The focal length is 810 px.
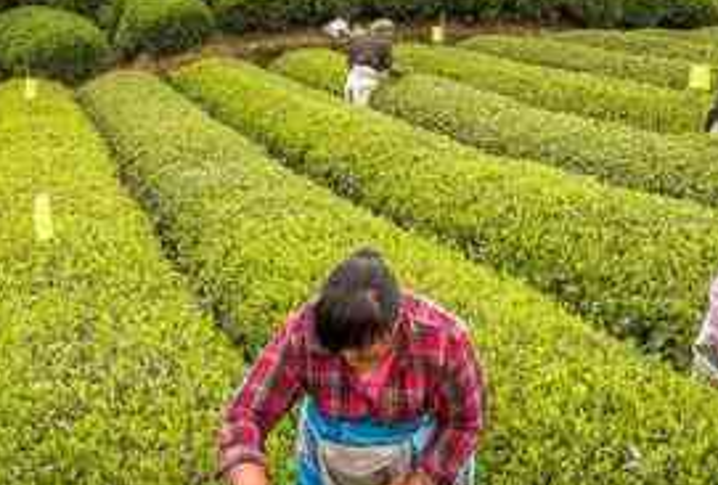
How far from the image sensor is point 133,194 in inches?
476

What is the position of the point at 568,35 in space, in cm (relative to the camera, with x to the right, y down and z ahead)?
(676, -670, 2559)

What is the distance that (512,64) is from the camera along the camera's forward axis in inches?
747

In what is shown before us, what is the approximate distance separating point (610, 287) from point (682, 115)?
312 inches

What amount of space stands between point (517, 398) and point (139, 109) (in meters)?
12.3

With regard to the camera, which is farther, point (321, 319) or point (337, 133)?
point (337, 133)

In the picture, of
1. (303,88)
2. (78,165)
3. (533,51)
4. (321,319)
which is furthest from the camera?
(533,51)

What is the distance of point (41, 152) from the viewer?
1271 centimetres

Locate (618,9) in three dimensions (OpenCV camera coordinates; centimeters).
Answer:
(933, -840, 2837)

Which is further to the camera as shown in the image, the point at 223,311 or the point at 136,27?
the point at 136,27

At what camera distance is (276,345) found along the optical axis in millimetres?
3610

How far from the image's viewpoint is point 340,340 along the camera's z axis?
3072mm

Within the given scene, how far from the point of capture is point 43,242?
28.3 ft

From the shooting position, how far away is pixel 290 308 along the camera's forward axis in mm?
7026

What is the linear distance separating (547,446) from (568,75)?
1397 centimetres

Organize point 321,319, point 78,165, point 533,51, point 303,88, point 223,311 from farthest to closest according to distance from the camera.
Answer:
point 533,51, point 303,88, point 78,165, point 223,311, point 321,319

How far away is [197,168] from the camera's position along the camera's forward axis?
11.3m

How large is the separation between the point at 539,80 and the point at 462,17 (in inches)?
442

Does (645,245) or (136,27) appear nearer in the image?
(645,245)

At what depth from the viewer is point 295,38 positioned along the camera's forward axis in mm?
25510

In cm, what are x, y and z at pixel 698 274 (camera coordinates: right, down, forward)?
(311, 28, 737)

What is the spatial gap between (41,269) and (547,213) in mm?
5366

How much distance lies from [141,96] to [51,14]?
9.64 m
